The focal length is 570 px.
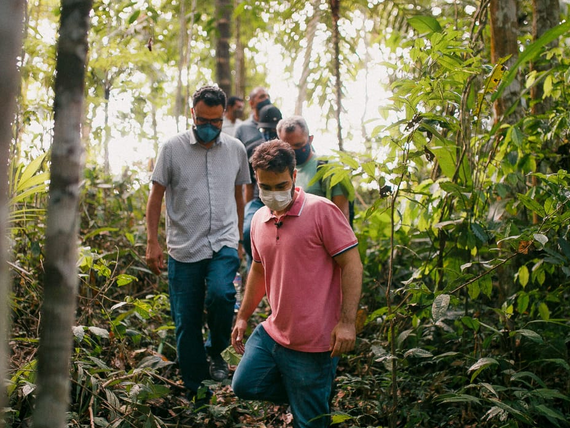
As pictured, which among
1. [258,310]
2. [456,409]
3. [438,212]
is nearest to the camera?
[456,409]

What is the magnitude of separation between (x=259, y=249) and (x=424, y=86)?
127 cm

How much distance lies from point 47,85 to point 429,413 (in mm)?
5045

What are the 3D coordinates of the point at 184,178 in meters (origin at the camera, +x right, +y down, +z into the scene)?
(-0.79, -0.28, 4.48)

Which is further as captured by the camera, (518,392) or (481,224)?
(481,224)

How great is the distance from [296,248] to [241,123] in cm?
433

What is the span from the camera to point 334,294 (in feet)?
10.1

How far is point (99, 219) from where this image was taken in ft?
22.2

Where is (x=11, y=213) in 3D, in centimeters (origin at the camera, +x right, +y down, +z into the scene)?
(-185, -1, 382)

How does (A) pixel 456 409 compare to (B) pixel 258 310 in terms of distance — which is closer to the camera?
(A) pixel 456 409

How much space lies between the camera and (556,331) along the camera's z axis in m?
3.97

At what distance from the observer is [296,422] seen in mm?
2952

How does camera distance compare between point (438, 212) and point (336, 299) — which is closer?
point (336, 299)

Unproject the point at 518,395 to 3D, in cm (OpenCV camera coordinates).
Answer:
(127, 99, 309)

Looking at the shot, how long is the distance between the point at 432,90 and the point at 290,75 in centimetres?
886

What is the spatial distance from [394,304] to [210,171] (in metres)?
2.17

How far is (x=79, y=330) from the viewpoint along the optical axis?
3477mm

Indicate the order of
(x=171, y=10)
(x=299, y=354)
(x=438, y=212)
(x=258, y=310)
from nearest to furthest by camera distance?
(x=299, y=354) < (x=438, y=212) < (x=258, y=310) < (x=171, y=10)

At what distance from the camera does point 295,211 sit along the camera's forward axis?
10.1ft

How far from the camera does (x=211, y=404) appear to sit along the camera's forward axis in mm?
4064

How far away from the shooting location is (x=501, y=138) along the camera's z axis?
443 cm

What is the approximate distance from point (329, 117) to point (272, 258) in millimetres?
6084

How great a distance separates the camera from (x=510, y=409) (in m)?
2.81
